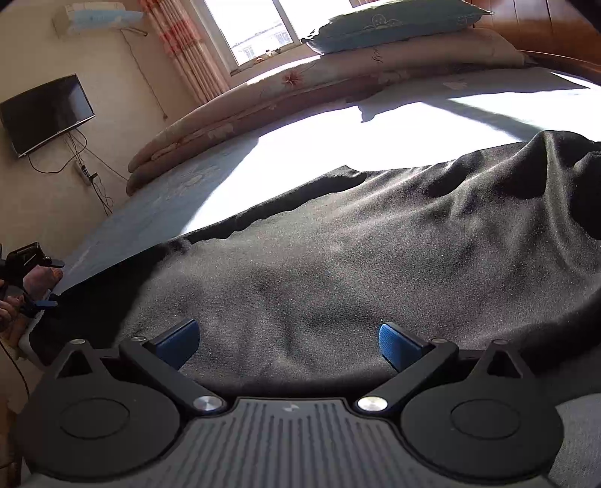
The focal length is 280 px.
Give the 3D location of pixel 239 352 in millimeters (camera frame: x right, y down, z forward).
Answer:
(-36, 66, 186)

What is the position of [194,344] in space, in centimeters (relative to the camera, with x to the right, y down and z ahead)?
(-4.5, 4.0, 12.2)

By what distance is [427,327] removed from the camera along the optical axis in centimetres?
14.1

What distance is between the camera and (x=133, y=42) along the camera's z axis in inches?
71.60

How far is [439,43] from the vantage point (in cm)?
65.6

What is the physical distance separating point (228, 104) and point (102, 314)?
1.003 m

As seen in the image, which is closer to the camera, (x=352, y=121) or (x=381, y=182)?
(x=381, y=182)

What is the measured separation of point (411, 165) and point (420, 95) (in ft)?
1.413

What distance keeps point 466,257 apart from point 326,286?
100mm

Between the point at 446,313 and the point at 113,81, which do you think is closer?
the point at 446,313

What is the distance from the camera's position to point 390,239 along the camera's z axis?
19.8 cm

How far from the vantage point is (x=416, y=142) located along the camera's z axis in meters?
0.333

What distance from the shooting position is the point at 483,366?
0.207 ft

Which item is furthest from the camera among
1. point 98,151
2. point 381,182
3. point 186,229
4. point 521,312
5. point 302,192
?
point 98,151

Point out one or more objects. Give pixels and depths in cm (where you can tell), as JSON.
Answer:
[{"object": "black garment", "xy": [338, 255], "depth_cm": 21.4}, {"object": "blue-sheeted bed", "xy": [157, 195]}, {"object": "floral quilt", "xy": [262, 101], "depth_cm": 98.2}]

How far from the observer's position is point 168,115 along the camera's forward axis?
7.533 ft

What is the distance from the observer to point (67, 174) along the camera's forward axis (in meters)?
1.351

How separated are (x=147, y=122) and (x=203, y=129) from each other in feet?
4.780
